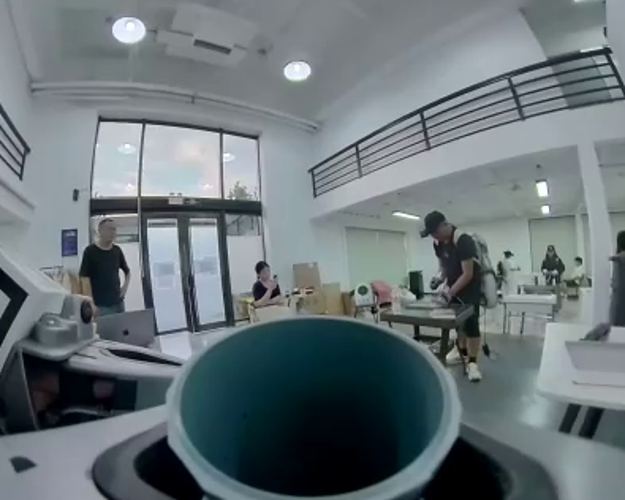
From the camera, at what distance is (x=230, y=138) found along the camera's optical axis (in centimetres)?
528.1

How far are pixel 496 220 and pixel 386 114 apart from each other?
4475 millimetres

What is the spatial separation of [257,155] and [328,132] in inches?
70.85

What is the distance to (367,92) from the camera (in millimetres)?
4690

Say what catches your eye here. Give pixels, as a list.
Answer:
- teal cup (314, 437)

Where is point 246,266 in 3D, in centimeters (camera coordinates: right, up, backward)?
(-146.2, -34.6, -515.5)

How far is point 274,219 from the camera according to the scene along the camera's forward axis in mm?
5431

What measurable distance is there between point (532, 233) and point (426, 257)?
3.357 m

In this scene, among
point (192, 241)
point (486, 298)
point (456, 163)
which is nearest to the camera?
point (486, 298)

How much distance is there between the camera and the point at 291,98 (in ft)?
17.376

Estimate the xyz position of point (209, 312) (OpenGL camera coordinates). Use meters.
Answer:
(-2.117, -1.238, -4.545)

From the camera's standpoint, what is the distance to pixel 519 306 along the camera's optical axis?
2.541m

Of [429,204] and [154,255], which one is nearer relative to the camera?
[154,255]

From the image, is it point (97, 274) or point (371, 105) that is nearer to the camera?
point (97, 274)

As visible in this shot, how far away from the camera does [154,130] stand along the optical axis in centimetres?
427.3

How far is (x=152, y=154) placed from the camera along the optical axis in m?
4.232

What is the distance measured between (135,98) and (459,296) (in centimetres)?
616.2

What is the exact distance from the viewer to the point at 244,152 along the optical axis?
545.6cm
